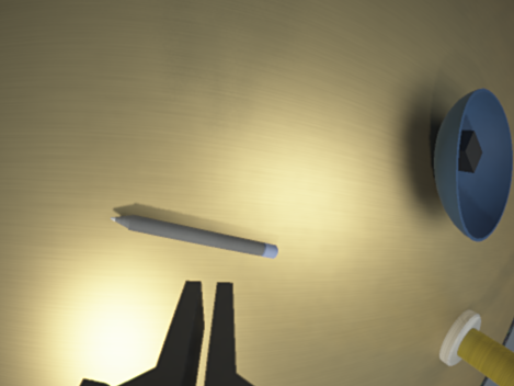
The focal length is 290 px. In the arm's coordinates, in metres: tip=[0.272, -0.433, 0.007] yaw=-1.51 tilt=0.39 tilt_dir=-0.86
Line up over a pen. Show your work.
Pen: pixel (196, 236)
Going straight down, the gripper lands at: (183, 241)
Gap right in the picture ~ 0.007 m
Gap up in the picture ~ 0.006 m
Picture right, in the arm's axes = (cos(yaw), sin(yaw)) = (cos(-1.51), sin(-1.51)) = (0.061, -0.998)
Picture up, in the arm's axes = (-sin(yaw), cos(yaw)) = (0.998, 0.061)
Move = gap right * picture right + gap up * picture up = 0.007 * (0.061, -0.998) + 0.006 * (0.998, 0.061) = (0.006, -0.007) m
Goal = tip + move = (0.272, -0.433) + (0.006, -0.007) = (0.278, -0.440) m
Distance to move = sqrt(0.006**2 + (-0.007)**2) = 0.009 m
Lined up before the move (within 0.02 m)? 0.009 < 0.02, so yes
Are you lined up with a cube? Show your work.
Cube: pixel (469, 151)
Going straight down, the gripper lands at: (183, 241)
Gap right in the picture ~ 0.239 m
Gap up in the picture ~ 0.077 m
Picture right, in the arm's axes = (cos(yaw), sin(yaw)) = (cos(-1.51), sin(-1.51)) = (0.061, -0.998)
Picture up, in the arm's axes = (-sin(yaw), cos(yaw)) = (0.998, 0.061)
Move = gap right * picture right + gap up * picture up = 0.239 * (0.061, -0.998) + 0.077 * (0.998, 0.061) = (0.091, -0.234) m
Goal = tip + move = (0.272, -0.433) + (0.091, -0.234) = (0.363, -0.667) m
Distance to move = sqrt(0.091**2 + (-0.234)**2) = 0.251 m
Lined up (within 0.02 m)? 0.251 >= 0.02, so no
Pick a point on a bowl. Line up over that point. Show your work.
Bowl: pixel (490, 172)
Going straight down, the gripper lands at: (183, 241)
Gap right in the picture ~ 0.319 m
Gap up in the picture ~ 0.064 m
Picture right, in the arm's axes = (cos(yaw), sin(yaw)) = (cos(-1.51), sin(-1.51)) = (0.061, -0.998)
Picture up, in the arm's axes = (-sin(yaw), cos(yaw)) = (0.998, 0.061)
Move = gap right * picture right + gap up * picture up = 0.319 * (0.061, -0.998) + 0.064 * (0.998, 0.061) = (0.083, -0.314) m
Goal = tip + move = (0.272, -0.433) + (0.083, -0.314) = (0.355, -0.747) m
Distance to move = sqrt(0.083**2 + (-0.314)**2) = 0.325 m
Lined up before the move (within 0.02 m)? 0.325 >= 0.02, so no
